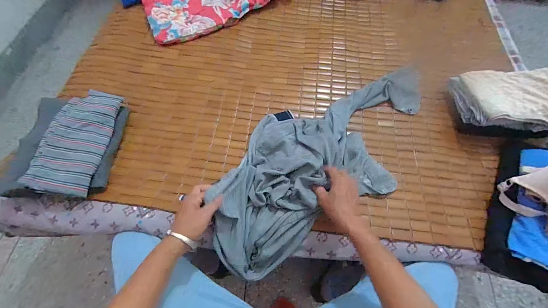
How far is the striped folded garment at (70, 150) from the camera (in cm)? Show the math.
Opposite edges: (94, 90), (50, 192)
Physical span ≈ 24.4 cm
Span in pixels = √((94 - 50)² + (192 - 90)²) = 111 px
Focal length ≈ 240 px
Distance = focal length × physical span / span in pixels = 240 × 24.4 / 111 = 52.8 cm
